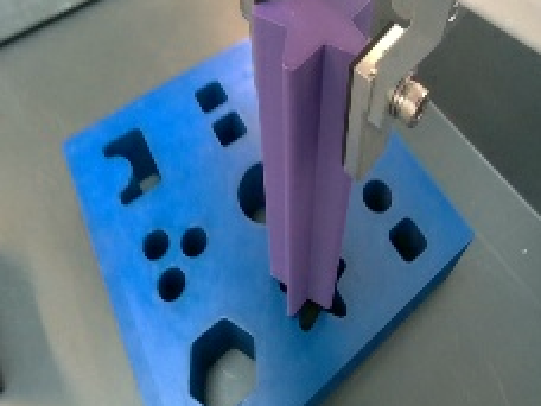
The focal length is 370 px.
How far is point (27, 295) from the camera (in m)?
0.29
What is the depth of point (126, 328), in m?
0.23
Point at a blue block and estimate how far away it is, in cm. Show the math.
Pixel: (167, 184)
Edge pixels: (99, 123), (344, 374)
Apparent size = sqrt((344 - 99)^2 + (374 - 123)^2) = 351 px
Real size ≈ 23.8 cm
Depth = focal length * real size / apparent size = 370 * 23.8 / 351 = 25.1 cm
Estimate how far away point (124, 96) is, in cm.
37.8
